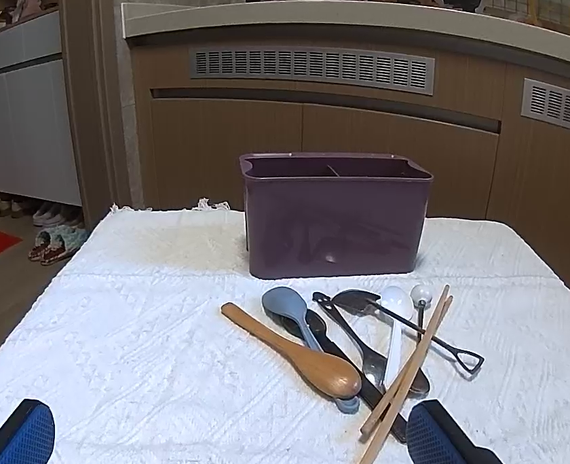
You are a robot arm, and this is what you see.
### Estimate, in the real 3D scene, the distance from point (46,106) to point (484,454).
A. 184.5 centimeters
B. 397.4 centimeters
A

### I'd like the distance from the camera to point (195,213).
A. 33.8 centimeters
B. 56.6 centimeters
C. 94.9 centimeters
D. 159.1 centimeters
B

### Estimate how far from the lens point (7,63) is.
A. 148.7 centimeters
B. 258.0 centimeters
A

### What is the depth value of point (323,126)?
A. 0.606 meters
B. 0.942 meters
B

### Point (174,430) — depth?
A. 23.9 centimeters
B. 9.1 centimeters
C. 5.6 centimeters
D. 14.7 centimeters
A

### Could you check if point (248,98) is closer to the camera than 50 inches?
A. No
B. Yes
B

